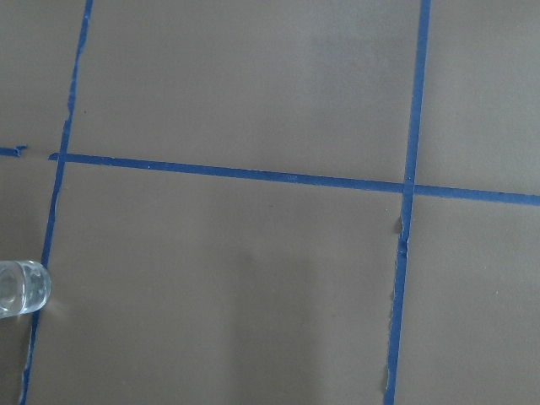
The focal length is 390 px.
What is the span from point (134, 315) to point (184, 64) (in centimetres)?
29.4

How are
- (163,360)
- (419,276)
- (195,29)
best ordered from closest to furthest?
(419,276) → (163,360) → (195,29)

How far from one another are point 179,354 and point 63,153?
27.5cm

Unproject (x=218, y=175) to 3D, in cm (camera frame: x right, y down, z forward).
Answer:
(-5.9, -2.9, 43.8)

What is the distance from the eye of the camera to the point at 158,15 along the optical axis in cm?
47.0

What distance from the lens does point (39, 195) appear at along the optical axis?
0.471 m

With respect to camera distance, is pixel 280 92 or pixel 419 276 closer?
pixel 419 276

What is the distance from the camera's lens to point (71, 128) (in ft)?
1.552

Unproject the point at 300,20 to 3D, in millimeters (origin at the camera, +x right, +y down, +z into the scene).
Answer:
(34, -204, 441)

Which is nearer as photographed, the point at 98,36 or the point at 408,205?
the point at 408,205

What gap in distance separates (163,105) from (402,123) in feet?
0.887

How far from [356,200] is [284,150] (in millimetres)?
95

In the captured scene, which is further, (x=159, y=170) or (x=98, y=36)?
(x=98, y=36)

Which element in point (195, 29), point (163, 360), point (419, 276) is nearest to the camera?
point (419, 276)

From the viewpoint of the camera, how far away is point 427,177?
403 mm

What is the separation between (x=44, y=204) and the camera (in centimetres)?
46.9

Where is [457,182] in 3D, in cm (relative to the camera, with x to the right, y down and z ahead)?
(19.1, -1.9, 39.8)

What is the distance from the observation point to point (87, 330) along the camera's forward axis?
0.444 m

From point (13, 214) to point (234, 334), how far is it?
1.004ft

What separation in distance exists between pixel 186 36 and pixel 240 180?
7.35 inches

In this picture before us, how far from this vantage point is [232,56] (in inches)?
17.69

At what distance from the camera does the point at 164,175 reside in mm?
448

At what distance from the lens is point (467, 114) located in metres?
0.403
